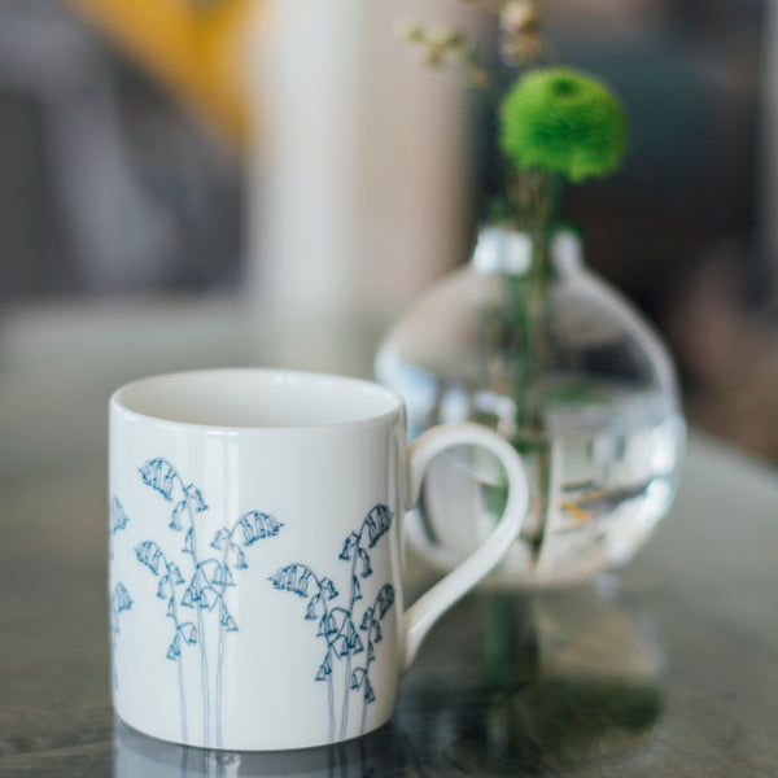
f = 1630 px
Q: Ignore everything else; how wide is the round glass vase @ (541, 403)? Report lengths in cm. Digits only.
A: 11
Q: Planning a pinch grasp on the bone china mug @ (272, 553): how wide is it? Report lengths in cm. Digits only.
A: 9
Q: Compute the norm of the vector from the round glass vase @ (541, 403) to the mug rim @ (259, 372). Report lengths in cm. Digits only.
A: 10
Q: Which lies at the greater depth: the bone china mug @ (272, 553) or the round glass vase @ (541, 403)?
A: round glass vase
